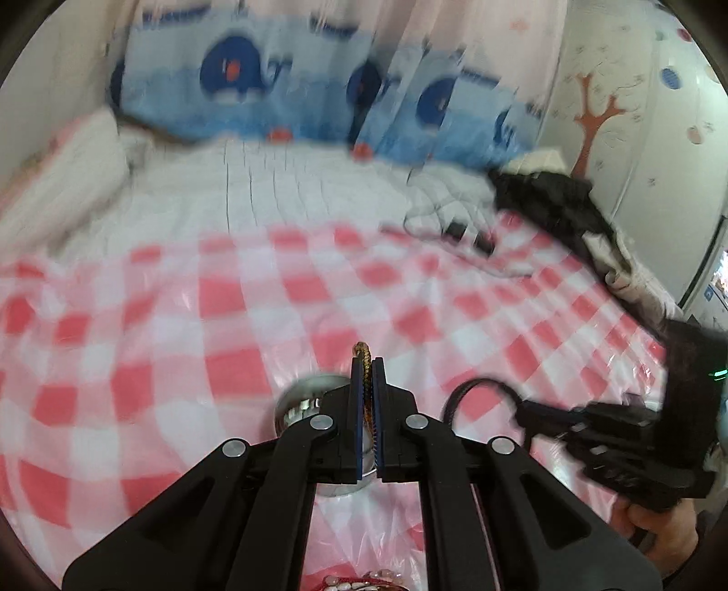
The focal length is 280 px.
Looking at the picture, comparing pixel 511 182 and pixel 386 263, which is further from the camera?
pixel 511 182

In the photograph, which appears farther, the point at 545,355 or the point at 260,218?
the point at 260,218

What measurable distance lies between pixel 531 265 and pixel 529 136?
0.916 m

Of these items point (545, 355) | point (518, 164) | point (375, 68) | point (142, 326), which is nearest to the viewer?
point (142, 326)

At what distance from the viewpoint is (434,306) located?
382mm

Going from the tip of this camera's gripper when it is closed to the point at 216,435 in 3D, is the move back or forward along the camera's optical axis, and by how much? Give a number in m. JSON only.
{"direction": "forward", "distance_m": 0.051}

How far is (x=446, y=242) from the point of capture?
0.590m

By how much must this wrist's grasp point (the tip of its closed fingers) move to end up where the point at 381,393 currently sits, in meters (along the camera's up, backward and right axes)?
(-0.001, 0.033, 0.007)

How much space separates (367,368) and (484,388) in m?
0.220

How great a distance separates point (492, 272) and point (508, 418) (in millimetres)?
332

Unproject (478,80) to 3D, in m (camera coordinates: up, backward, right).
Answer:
(0.774, -0.718, 0.417)

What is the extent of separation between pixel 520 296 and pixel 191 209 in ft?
2.118

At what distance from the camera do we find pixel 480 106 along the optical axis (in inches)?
31.34

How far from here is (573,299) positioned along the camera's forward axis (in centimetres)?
47.1

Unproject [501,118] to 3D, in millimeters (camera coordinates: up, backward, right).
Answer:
(712, -859, 561)

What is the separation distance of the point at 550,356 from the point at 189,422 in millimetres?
431

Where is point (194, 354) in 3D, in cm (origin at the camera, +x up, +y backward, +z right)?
(-5.7, -23.4, -16.4)

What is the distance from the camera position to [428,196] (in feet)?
2.369

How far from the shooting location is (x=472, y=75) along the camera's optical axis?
0.700 meters

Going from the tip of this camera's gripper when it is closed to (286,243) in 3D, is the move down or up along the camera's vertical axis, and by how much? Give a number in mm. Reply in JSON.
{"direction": "up", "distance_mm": 113}

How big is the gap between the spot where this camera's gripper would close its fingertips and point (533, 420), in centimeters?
12.6

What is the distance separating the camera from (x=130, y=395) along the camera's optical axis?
17.1cm

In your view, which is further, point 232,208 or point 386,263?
point 232,208

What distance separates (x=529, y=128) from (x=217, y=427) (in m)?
1.504

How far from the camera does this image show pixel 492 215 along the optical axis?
73.1 centimetres

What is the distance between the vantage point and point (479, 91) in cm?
75.1

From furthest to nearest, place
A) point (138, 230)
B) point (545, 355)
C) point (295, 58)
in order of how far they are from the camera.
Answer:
point (295, 58), point (138, 230), point (545, 355)
